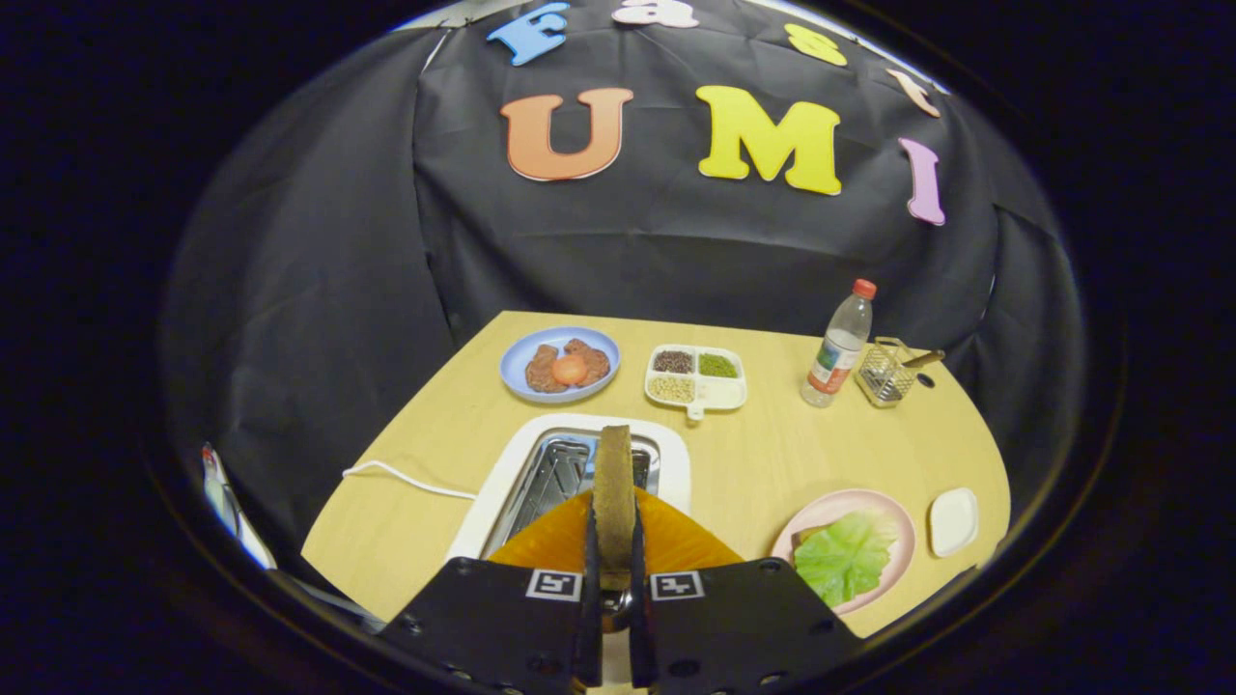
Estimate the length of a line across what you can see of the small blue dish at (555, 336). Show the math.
Physical span ≈ 20.3 cm
Edges: (500, 364), (619, 364)
Apparent span = 619 - 500 = 119 px
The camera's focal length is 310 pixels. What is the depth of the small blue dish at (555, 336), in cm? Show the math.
Distance = focal length * physical span / apparent span = 310 * 20.3 / 119 = 52.9 cm
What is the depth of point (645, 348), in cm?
58.9
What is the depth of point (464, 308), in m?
0.78
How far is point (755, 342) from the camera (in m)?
0.63
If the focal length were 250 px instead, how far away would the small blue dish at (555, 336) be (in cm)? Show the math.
Distance = focal length * physical span / apparent span = 250 * 20.3 / 119 = 42.6 cm
